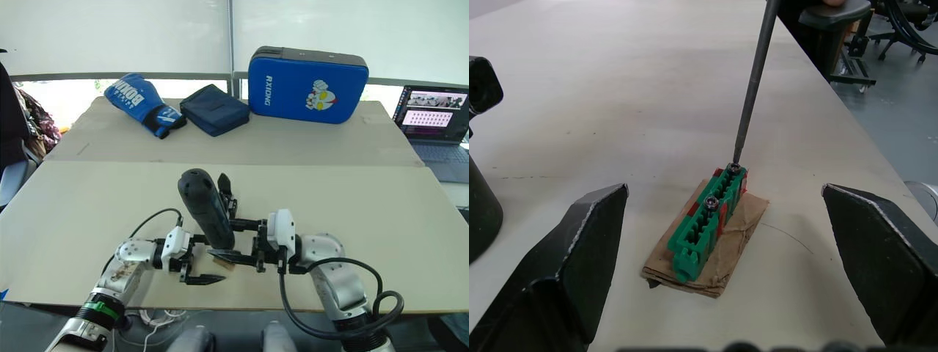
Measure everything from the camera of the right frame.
What's the z-distance of the point at [599, 286] from the camera? Reply in plain English.
Answer: It's roughly 7.4 cm from the lens.
Distance between the point at [732, 307] and the green screw block at [708, 220] please
Reply in plain English.
Answer: Just about 2.8 cm.
What distance is the green screw block at [708, 220] from the camera at? Reply in plain English.
Answer: Looks like 9.7 cm.
For this image, determine the depth of the point at [594, 203]. Reply in plain English.
Answer: Depth: 7.7 cm.
Can you tell how far the point at [665, 254] is from the camera? Reply in plain English.
Answer: Roughly 10.0 cm.
Depth estimate for the point at [591, 196], please. Reply in plain English.
Answer: Estimated at 8.2 cm.
Looking at this photo, what's the depth of the point at [732, 307]? Reply in plain English.
Answer: 8.9 cm from the camera.
